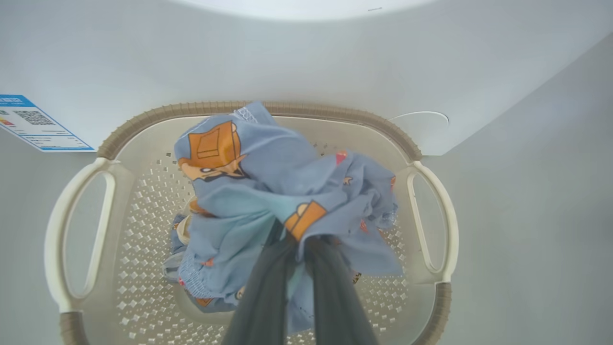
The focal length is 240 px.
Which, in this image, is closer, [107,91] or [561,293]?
[107,91]

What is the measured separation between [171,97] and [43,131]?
146mm

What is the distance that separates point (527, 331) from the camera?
0.972 ft

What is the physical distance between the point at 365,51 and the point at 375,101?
65mm

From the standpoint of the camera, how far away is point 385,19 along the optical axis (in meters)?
0.152

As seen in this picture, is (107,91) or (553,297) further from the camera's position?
(553,297)

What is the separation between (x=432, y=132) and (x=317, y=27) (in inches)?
8.54

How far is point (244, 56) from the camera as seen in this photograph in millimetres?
170

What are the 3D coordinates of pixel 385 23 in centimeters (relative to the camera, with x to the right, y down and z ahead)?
(5.5, -9.6, 15.4)

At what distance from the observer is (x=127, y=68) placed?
16.8cm

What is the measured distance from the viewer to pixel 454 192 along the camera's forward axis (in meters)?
0.366

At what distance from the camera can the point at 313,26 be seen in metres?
0.153

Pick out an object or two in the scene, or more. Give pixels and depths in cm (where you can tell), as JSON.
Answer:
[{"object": "blue label", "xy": [33, 121]}, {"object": "basket floor", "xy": [144, 201], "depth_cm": 22.3}, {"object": "clothes", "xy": [268, 191]}]

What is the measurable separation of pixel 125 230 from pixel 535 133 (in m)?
0.669

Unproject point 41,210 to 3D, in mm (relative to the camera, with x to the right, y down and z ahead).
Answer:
(-321, 52, 277)

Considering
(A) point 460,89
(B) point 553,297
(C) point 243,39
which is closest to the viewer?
(C) point 243,39

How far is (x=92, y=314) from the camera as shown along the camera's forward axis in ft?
0.527

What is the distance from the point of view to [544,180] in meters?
0.401
